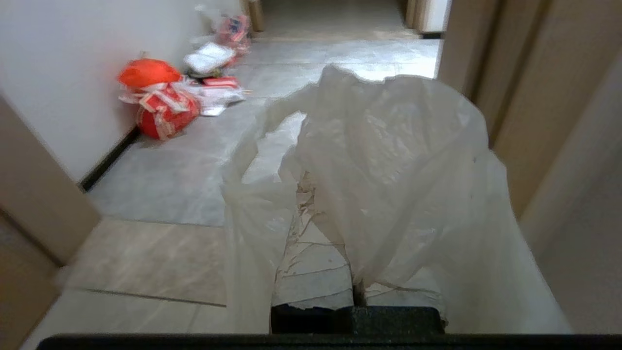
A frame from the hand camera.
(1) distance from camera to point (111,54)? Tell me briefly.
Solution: Looks like 1247 mm.
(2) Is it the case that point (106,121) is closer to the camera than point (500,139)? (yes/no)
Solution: no
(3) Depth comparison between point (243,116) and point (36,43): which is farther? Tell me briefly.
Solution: Point (243,116), by depth.
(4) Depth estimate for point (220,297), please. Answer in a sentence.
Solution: Point (220,297) sits about 815 mm away.
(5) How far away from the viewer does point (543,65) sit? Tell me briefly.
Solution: Roughly 294 mm from the viewpoint.
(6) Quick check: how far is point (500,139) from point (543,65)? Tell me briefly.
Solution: Straight line: 88 mm.
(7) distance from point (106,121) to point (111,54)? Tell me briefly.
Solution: Close to 271 mm.
